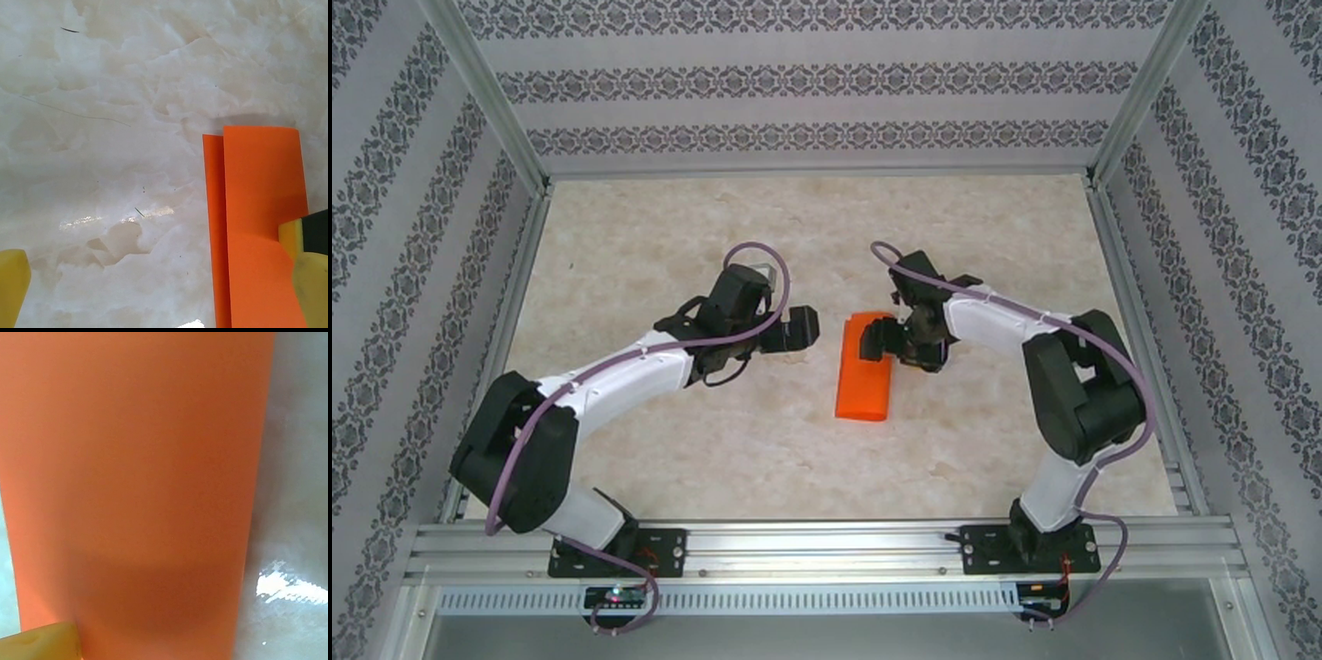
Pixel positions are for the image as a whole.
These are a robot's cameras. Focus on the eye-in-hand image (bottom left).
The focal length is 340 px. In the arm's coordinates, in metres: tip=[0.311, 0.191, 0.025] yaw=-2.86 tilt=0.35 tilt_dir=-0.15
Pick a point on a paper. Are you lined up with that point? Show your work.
Paper: pixel (127, 471)
Spot straight below the gripper: (214, 635)
Gap right in the picture: about -0.018 m
Gap up in the picture: about 0.047 m
Picture right, in the arm's axes = (cos(yaw), sin(yaw)) = (cos(-2.86), sin(-2.86)) = (-0.961, -0.278)
Picture up, in the arm's axes = (-sin(yaw), cos(yaw)) = (0.278, -0.961)
Move = gap right * picture right + gap up * picture up = -0.018 * (-0.961, -0.278) + 0.047 * (0.278, -0.961) = (0.030, -0.040) m
Goal = tip + move = (0.311, 0.191) + (0.030, -0.040) = (0.341, 0.151) m
Length of the move = sqrt(0.030^2 + (-0.040)^2) = 0.050 m
Lined up (within 0.02 m)? 0.050 >= 0.02, so no
